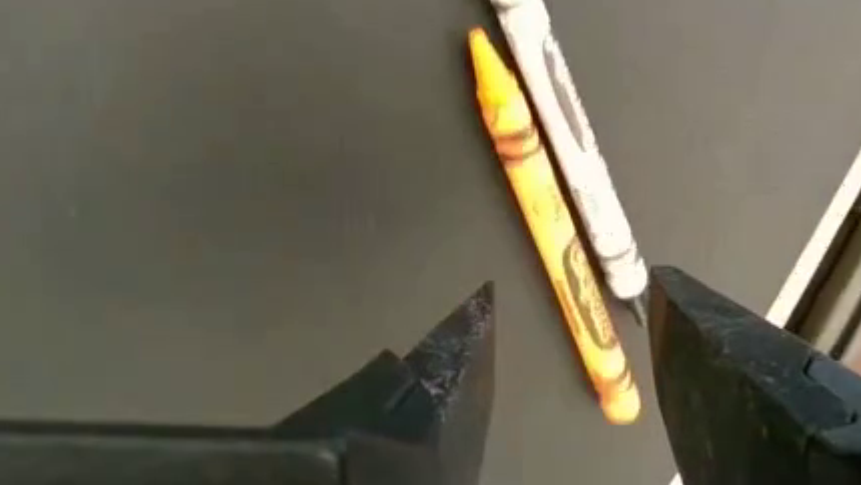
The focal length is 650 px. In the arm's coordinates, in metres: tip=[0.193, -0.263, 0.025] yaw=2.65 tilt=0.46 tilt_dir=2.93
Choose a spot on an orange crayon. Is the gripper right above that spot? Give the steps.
Orange crayon: at (547, 225)
Going straight down, the gripper lands at: (487, 247)
Offset right in the picture ~ 0.008 m
Offset up in the picture ~ 0.006 m
Picture right, in the arm's axes = (cos(yaw), sin(yaw)) = (cos(2.65), sin(2.65)) = (-0.882, 0.472)
Picture up, in the arm's axes = (-sin(yaw), cos(yaw)) = (-0.472, -0.882)
Move = offset right * picture right + offset up * picture up = 0.008 * (-0.882, 0.472) + 0.006 * (-0.472, -0.882) = (-0.010, -0.002) m
Target = tip + move = (0.193, -0.263) + (-0.010, -0.002) = (0.183, -0.265) m
Length of the move = sqrt((-0.010)**2 + (-0.002)**2) = 0.010 m
Lined up (within 0.02 m)? 0.010 < 0.02, so yes
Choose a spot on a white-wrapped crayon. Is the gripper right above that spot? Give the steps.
White-wrapped crayon: at (563, 117)
Going straight down, the gripper lands at: (487, 247)
Offset right in the picture ~ 0.013 m
Offset up in the picture ~ 0.026 m
Picture right, in the arm's axes = (cos(yaw), sin(yaw)) = (cos(2.65), sin(2.65)) = (-0.882, 0.472)
Picture up, in the arm's axes = (-sin(yaw), cos(yaw)) = (-0.472, -0.882)
Move = offset right * picture right + offset up * picture up = 0.013 * (-0.882, 0.472) + 0.026 * (-0.472, -0.882) = (-0.024, -0.017) m
Target = tip + move = (0.193, -0.263) + (-0.024, -0.017) = (0.169, -0.280) m
Length of the move = sqrt((-0.024)**2 + (-0.017)**2) = 0.029 m
Lined up (within 0.02 m)? 0.029 >= 0.02, so no
